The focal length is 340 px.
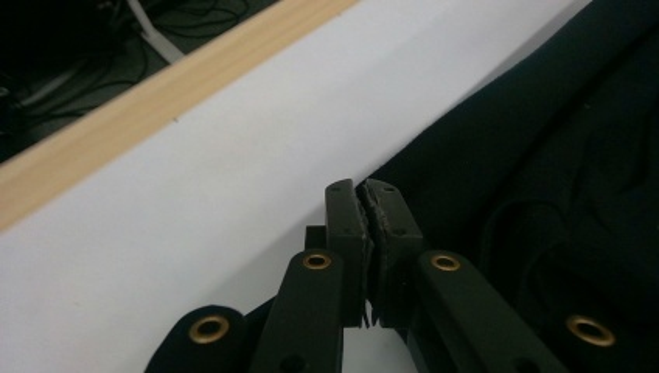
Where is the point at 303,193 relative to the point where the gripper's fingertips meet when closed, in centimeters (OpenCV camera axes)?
(-2.9, -0.2, 13.9)

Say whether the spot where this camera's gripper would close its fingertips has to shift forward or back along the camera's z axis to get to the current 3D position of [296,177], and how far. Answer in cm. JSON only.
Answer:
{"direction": "forward", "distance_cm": 14.6}

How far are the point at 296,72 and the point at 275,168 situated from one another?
0.351 feet

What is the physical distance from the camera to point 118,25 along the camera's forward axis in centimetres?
144.5

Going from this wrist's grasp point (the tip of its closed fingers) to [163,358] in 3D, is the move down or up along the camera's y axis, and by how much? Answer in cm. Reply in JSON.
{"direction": "down", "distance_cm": 1.9}

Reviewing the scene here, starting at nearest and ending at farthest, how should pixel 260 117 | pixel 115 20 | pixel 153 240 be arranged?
1. pixel 153 240
2. pixel 260 117
3. pixel 115 20

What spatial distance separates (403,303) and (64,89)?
5.669 ft

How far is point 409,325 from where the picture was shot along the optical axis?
8.1 centimetres

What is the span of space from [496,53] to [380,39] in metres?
0.108

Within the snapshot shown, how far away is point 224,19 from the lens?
148.3 centimetres

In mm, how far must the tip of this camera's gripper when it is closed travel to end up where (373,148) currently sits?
160

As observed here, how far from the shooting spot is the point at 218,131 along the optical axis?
0.289 meters

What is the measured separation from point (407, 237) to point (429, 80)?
25.2 cm

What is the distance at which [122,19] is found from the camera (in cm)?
144.5

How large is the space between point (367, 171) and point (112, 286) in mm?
197

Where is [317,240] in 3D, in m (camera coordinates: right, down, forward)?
(-0.003, 0.014, 0.089)

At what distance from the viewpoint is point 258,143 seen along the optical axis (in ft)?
0.915

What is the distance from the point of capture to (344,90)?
0.986ft

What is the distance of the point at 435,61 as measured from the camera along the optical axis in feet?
1.013

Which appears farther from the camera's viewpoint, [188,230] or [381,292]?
[188,230]

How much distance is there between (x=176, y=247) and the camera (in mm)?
240

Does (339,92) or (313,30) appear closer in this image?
(339,92)

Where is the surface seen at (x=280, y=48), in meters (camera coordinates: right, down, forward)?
(-0.054, -0.151, 0.369)

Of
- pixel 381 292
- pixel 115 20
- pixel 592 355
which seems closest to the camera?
pixel 592 355

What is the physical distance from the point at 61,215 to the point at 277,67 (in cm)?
21.8

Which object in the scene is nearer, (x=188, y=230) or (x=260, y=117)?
(x=188, y=230)

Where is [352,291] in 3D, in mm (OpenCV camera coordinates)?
(5, 25, 82)
